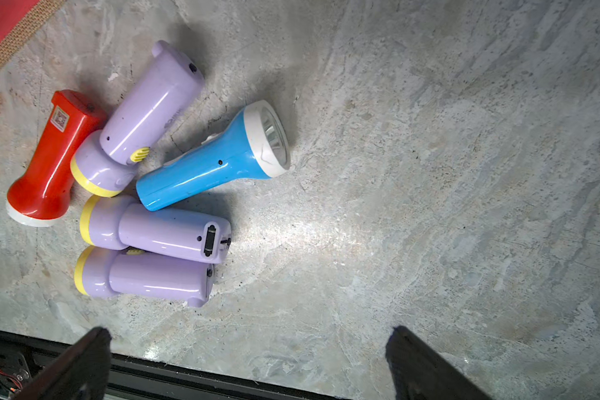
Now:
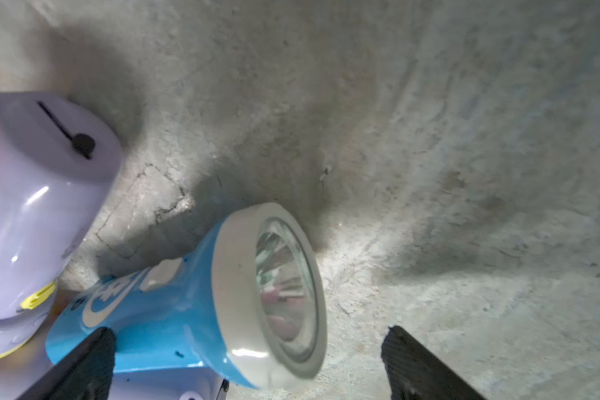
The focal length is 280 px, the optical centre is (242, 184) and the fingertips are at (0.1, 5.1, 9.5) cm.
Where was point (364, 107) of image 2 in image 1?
[313, 67]
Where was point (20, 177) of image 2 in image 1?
[169, 72]
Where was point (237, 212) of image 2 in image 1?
[254, 104]
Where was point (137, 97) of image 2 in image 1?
[215, 57]
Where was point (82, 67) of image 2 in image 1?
[193, 41]
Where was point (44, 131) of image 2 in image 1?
[180, 57]
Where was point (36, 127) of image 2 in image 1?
[178, 55]
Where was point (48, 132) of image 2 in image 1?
[181, 58]
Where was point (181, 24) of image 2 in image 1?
[242, 27]
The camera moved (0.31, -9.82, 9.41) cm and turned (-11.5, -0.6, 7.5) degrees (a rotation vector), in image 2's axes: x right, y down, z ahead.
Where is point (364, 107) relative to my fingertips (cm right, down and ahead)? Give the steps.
Same point in image 1: (313, 67)
Lens distortion: small, but non-square pixels can throw off triangulation
Estimated depth ≈ 8.1 cm
Right of the camera = (x − centre x) × depth ÷ focal length = (364 − 242) × 8.1 ÷ 280 = 3.5 cm
Down from the camera = (y − centre y) × depth ÷ focal length = (107 − 184) × 8.1 ÷ 280 = -2.2 cm
Offset = (right, down, depth) − fingertips = (3.5, -2.2, 8.1) − (0.1, 5.1, 9.5) = (3.4, -7.3, -1.4) cm
Between the fingers? no
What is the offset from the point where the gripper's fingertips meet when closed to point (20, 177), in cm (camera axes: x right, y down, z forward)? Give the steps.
Same point in image 1: (169, 72)
Lens distortion: small, but non-square pixels can throw off triangulation
Estimated depth ≈ 7.8 cm
Right of the camera = (x − centre x) × depth ÷ focal length = (20 − 242) × 7.8 ÷ 280 = -6.2 cm
Down from the camera = (y − centre y) × depth ÷ focal length = (177 − 184) × 7.8 ÷ 280 = -0.2 cm
Offset = (right, down, depth) − fingertips = (-6.2, -0.2, 7.8) − (0.1, 5.1, 9.5) = (-6.3, -5.3, -1.7) cm
Between the fingers? no
